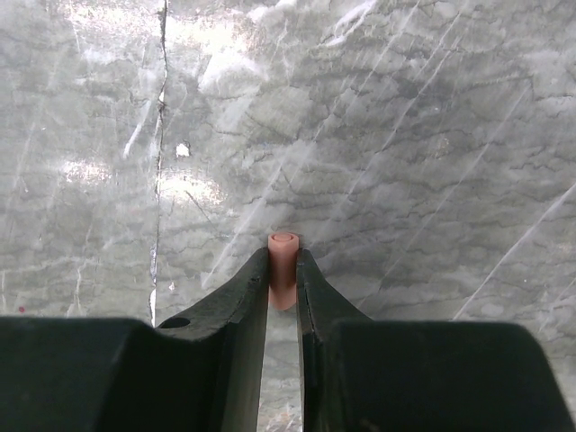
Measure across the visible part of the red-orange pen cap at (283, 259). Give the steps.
Actual size ≈ 3.3 cm
Endpoints: (283, 232), (283, 310)
Size in the image = 310 - 232 = 78 px
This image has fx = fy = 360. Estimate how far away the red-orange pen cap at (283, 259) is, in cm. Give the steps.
Distance from the camera = focal length * actual size / size in the image = 360 * 3.3 / 78 = 15.2 cm
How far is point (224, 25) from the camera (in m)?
0.12
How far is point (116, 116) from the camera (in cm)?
13.2
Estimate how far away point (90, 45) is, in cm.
12.4
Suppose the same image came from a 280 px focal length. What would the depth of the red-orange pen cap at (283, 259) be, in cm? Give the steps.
Distance from the camera = focal length * actual size / size in the image = 280 * 3.3 / 78 = 11.8 cm
